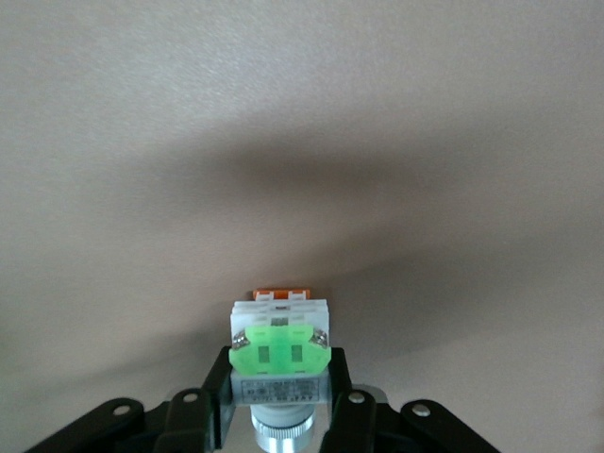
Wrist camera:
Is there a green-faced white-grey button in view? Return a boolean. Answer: True
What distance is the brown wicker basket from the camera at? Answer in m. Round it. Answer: I don't see a brown wicker basket.
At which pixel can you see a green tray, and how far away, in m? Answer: There isn't a green tray in this view.
